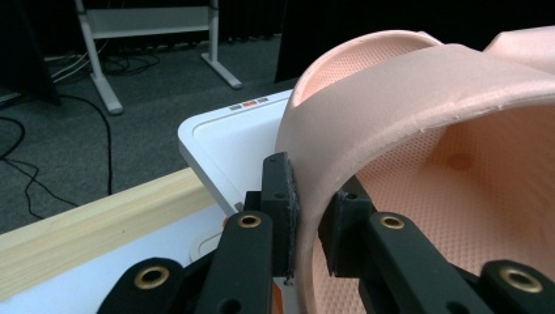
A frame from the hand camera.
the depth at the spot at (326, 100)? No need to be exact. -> ~10 centimeters
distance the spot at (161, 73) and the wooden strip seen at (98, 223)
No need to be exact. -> ~174 centimeters
